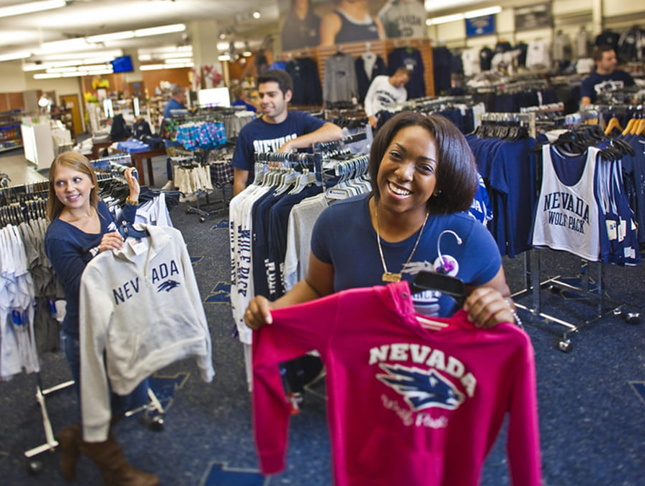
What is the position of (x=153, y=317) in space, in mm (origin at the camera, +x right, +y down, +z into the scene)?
(-633, 279, 2160)

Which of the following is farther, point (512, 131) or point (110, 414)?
point (512, 131)

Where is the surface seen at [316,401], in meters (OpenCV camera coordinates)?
(-0.03, 0.68, 2.47)

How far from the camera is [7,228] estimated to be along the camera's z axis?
238 centimetres

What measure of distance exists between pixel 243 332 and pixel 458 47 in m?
15.6

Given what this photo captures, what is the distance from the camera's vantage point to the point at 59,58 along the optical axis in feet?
71.7

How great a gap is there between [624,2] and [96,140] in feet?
37.1

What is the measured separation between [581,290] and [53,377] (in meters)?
3.28

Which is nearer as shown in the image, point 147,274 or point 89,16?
point 147,274

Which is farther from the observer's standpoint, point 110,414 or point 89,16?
point 89,16

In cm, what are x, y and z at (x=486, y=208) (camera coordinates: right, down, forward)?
(88, -19, 310)

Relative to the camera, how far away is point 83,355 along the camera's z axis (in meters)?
2.00

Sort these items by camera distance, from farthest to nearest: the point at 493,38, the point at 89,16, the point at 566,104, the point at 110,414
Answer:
the point at 493,38 > the point at 89,16 > the point at 566,104 > the point at 110,414

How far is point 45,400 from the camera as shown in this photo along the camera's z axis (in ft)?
9.52

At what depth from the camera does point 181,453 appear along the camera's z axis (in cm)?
243

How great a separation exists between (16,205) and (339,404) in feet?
6.15

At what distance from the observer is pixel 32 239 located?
8.09 feet

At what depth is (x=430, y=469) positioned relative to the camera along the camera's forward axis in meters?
1.36

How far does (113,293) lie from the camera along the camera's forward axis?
81.6 inches

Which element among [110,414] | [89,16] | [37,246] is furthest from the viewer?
[89,16]

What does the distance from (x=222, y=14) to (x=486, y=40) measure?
7396 mm

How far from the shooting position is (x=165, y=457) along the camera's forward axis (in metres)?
2.41

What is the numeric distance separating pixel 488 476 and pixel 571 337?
70.8 inches
